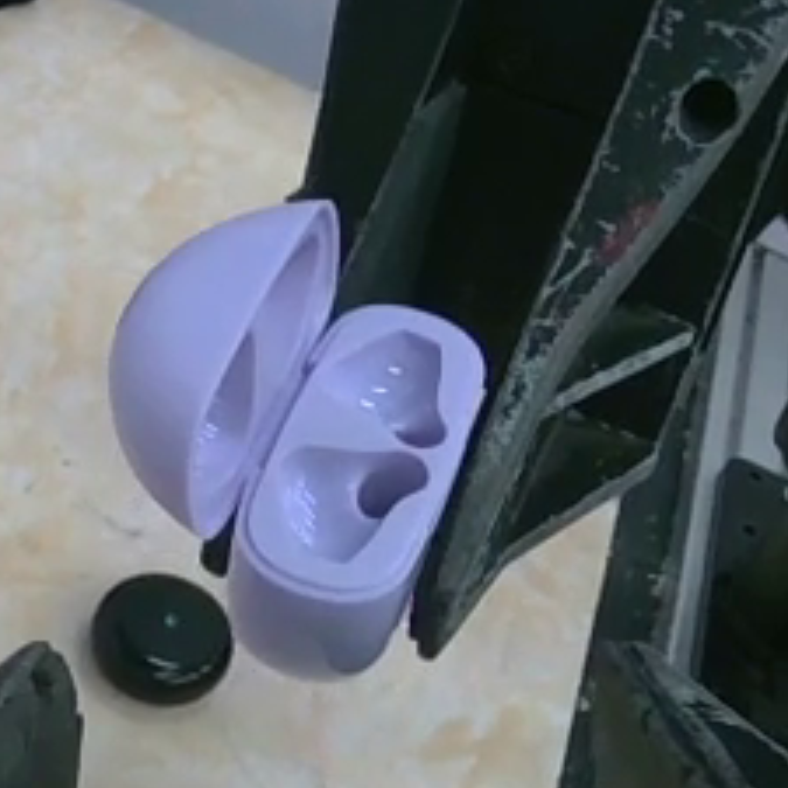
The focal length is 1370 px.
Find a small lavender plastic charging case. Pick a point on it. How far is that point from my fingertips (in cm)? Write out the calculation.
Where the fingertips would meet: at (338, 679), depth ≈ 14.9 cm
Small lavender plastic charging case: at (316, 432), depth ≈ 15.5 cm
Ahead = object depth - fingertip depth = 15.5 - 14.9 = 0.6 cm
Right of the fingertips ≈ -0.2 cm
Down from the fingertips ≈ -2.7 cm
Total distance = √(ahead² + right² + down²) = √(0.6² + (-0.2)² + (-2.7)²) = 2.8 cm
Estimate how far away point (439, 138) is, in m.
0.206
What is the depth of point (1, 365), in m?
0.544
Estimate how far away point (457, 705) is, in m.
0.505
